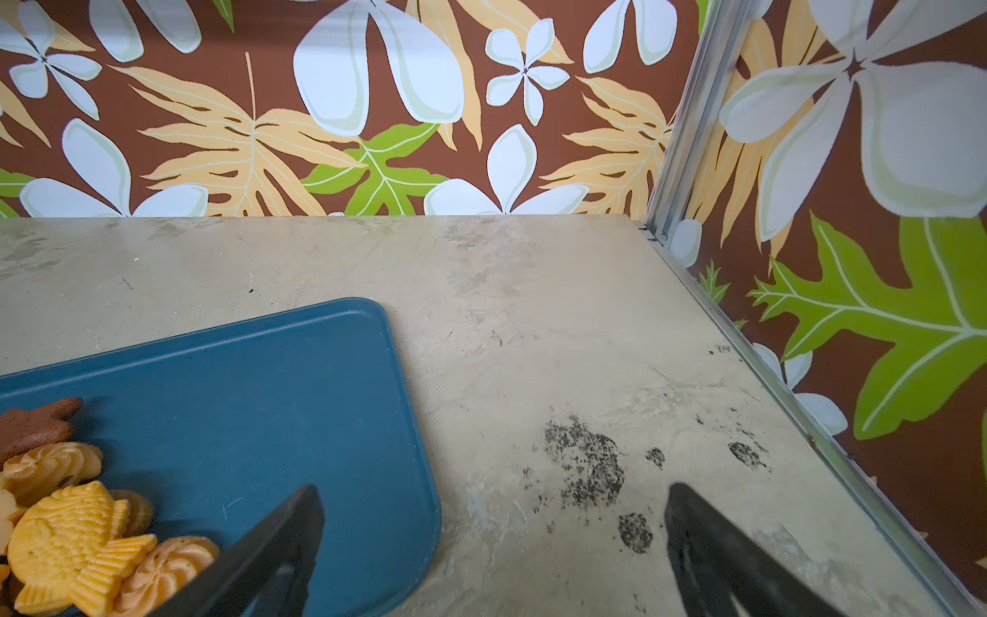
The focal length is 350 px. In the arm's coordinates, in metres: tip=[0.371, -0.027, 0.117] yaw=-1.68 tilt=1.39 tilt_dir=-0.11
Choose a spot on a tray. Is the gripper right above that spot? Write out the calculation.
Tray: pixel (268, 374)
Going straight down, the gripper lands: below the image
Offset right in the image ≈ -0.165 m
Offset up in the image ≈ 0.129 m
Image right, in the arm's axes = (cos(yaw), sin(yaw)) = (cos(-1.68), sin(-1.68)) = (-0.109, -0.994)
Image up, in the arm's axes = (-sin(yaw), cos(yaw)) = (0.994, -0.109)
Move = offset right × image right + offset up × image up = -0.165 × (-0.109, -0.994) + 0.129 × (0.994, -0.109) = (0.146, 0.150) m
New position = tip + move = (0.371, -0.027) + (0.146, 0.150) = (0.517, 0.123) m
Distance to move = √(0.146² + 0.150²) = 0.209 m
Lined up (within 0.02 m)? 0.209 ≥ 0.02, so no
